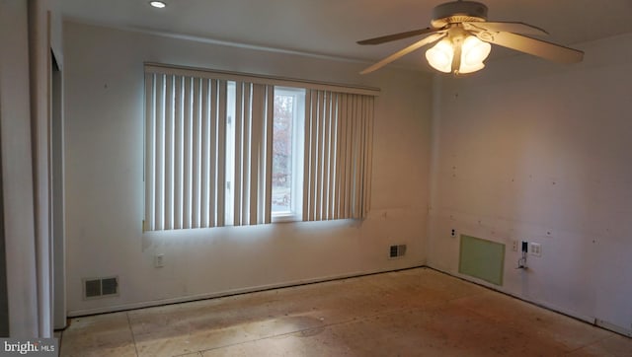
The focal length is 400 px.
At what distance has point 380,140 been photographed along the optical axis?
15.4 feet

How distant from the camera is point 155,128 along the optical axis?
11.4ft

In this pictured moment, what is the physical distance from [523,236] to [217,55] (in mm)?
3513

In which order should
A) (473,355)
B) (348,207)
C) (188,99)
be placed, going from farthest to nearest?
1. (348,207)
2. (188,99)
3. (473,355)

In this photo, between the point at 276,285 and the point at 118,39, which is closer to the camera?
the point at 118,39

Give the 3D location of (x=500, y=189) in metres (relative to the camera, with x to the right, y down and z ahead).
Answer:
(1.98, 0.12, 4.24)

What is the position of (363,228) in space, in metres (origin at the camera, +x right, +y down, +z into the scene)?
(0.56, 0.59, 4.65)

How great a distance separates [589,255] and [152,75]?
13.6ft

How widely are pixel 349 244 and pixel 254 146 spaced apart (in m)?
1.63

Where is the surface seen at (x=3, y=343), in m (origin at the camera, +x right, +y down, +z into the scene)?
(-0.83, 0.44, 1.04)

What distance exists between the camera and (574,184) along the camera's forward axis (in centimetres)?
359

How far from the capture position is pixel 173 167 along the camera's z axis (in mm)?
3543

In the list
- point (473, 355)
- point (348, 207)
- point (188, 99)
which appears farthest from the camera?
point (348, 207)

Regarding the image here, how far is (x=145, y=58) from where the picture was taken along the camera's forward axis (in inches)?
136

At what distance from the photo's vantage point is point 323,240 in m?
4.42

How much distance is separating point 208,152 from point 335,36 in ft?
5.12

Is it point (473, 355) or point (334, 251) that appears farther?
point (334, 251)

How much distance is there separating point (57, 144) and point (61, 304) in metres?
1.25

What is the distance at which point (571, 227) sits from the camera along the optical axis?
11.9 ft

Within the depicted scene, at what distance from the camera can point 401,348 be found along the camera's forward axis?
9.80ft

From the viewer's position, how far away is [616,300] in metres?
3.32

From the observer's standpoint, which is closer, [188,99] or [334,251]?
[188,99]

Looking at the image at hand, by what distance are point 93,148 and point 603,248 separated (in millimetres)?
4441
